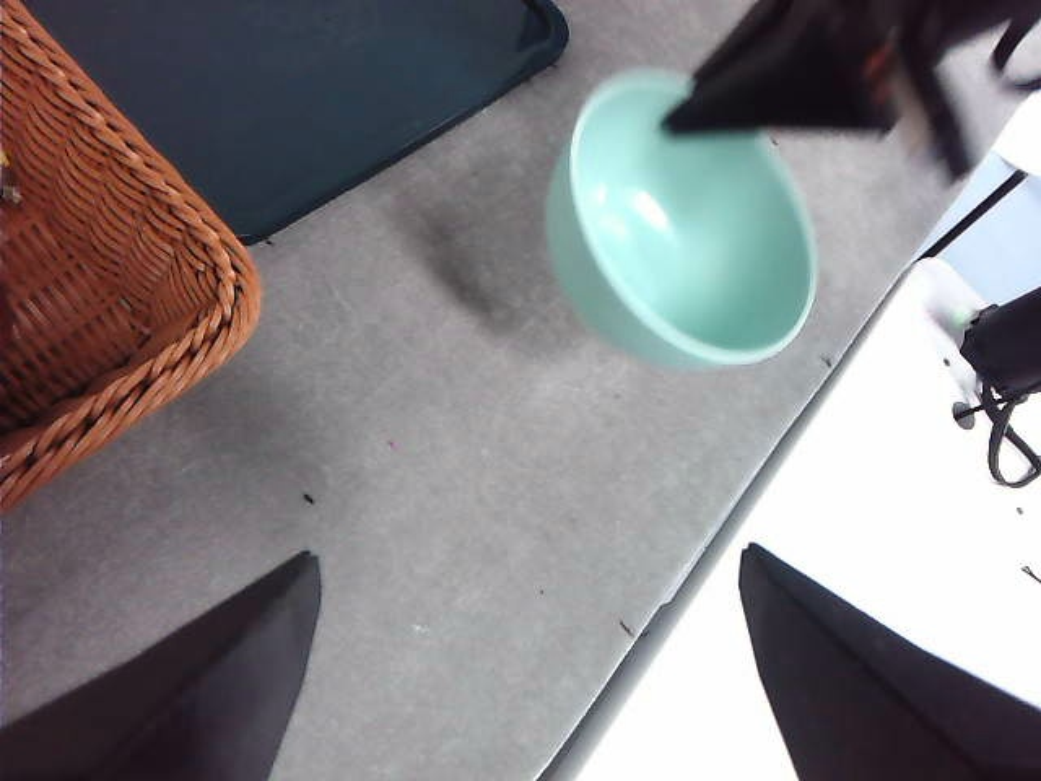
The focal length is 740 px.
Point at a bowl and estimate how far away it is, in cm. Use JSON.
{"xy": [682, 220], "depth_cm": 36.3}
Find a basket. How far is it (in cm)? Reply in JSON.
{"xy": [100, 277], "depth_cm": 30.1}
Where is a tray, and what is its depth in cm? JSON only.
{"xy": [295, 83], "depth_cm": 37.4}
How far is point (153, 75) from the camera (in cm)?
34.6
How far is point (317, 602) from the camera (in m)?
0.12
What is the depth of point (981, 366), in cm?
49.2
